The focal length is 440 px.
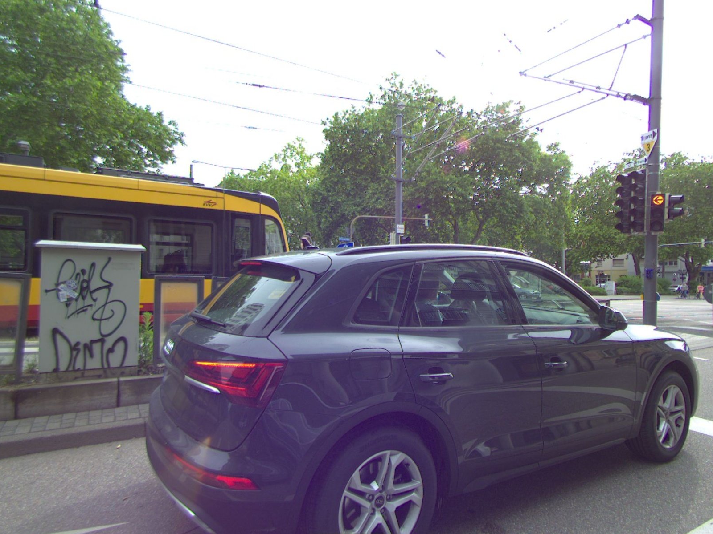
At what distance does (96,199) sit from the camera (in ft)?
30.1

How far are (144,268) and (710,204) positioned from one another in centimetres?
7154

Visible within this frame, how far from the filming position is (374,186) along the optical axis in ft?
151

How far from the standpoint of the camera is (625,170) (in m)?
10.0

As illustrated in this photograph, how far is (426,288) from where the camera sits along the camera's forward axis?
371 centimetres

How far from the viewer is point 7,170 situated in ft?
27.7

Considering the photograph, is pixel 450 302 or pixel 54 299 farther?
pixel 54 299

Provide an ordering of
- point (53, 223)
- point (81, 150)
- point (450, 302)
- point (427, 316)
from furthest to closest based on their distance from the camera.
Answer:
point (81, 150) → point (53, 223) → point (427, 316) → point (450, 302)

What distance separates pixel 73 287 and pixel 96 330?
0.44 meters

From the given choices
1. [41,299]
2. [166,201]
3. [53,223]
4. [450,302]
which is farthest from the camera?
[53,223]

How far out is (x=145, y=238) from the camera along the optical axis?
9.63 m

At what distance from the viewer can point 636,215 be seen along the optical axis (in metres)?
9.73

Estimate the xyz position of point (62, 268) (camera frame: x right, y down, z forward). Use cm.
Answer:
(-269, 1, 403)

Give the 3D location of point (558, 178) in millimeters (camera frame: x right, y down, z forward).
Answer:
(20123, -8488, 43602)

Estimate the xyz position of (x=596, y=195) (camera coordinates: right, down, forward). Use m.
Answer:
(40.22, -11.45, 73.29)

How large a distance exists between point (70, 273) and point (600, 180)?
7910cm

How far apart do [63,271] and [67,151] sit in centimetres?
2584

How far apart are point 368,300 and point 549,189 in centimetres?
4621

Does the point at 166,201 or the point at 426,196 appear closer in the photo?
the point at 166,201

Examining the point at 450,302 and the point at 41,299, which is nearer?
the point at 450,302

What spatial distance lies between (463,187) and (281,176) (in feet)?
85.7

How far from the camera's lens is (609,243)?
7397cm

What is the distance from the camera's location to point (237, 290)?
10.1 ft
